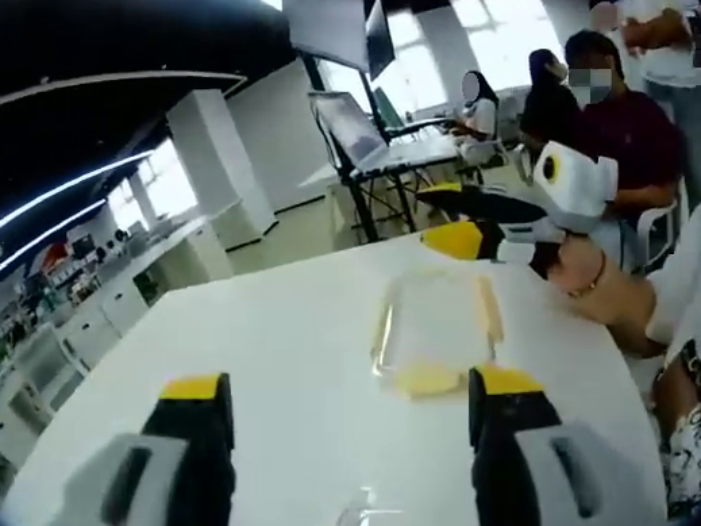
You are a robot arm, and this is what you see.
Between the spot at pixel (300, 119) and the spot at pixel (158, 276), the lens is nearest to the spot at pixel (158, 276).
The nearer to the camera, of the spot at pixel (258, 477) and the spot at pixel (336, 221), is the spot at pixel (258, 477).
Comparing how far the spot at pixel (400, 288) and the spot at pixel (282, 166) are from the camera, the nearer is the spot at pixel (400, 288).
The spot at pixel (523, 414) is at a depth of seven centimetres.
A straight line from the spot at pixel (300, 119) to the spot at pixel (158, 276) would be three hundred fifteen centimetres long.
